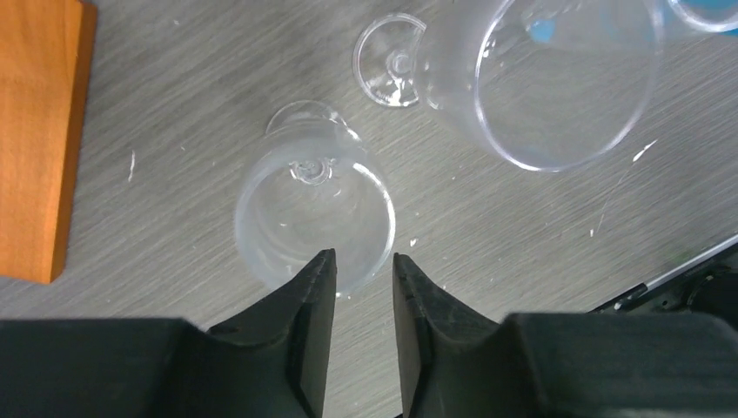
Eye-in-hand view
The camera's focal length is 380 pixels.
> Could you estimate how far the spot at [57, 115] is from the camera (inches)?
The distance between the lens and the spot at [57, 115] is 9.9 in.
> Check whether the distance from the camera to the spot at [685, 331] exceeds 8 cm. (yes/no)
No.
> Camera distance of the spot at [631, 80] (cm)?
The camera is separated from the spot at [631, 80] by 32.2 cm.
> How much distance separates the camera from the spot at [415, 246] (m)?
The spot at [415, 246] appears at a camera distance of 0.353 m.
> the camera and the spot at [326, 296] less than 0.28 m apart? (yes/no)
Yes.
